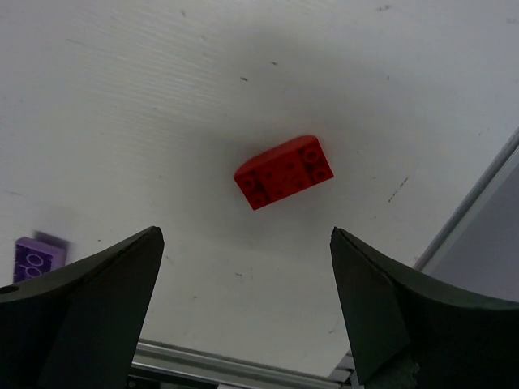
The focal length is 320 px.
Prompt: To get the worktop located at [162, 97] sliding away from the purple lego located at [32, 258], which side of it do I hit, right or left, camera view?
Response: Left

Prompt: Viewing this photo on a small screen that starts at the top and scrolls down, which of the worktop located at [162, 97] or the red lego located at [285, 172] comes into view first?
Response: The worktop

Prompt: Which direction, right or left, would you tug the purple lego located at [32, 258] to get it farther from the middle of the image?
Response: Left

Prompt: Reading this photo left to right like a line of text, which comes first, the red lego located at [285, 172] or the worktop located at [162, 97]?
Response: The worktop

